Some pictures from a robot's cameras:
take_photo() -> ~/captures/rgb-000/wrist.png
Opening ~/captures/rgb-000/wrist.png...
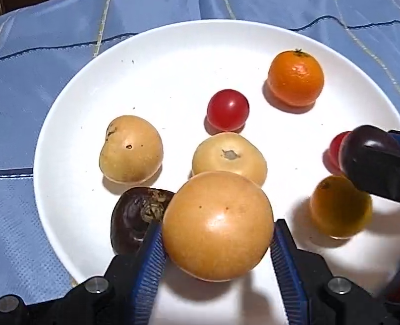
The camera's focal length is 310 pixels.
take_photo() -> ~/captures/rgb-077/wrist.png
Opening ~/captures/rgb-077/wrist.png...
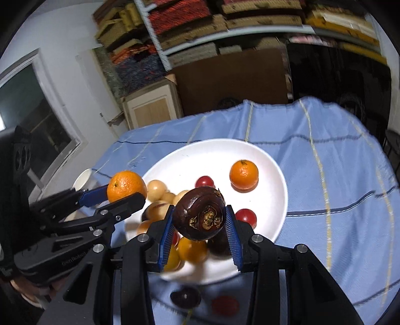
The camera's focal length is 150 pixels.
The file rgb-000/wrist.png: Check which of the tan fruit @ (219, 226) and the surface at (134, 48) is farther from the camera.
The surface at (134, 48)
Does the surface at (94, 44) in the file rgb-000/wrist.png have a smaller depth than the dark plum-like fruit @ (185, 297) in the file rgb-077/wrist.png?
Nope
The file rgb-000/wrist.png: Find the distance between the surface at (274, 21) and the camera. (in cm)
32.3 cm
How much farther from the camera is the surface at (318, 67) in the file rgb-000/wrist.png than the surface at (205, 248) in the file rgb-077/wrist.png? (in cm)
5.1 cm
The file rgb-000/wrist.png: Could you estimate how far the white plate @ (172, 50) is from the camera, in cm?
25.2 cm
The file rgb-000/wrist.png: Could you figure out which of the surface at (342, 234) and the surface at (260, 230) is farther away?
The surface at (342, 234)
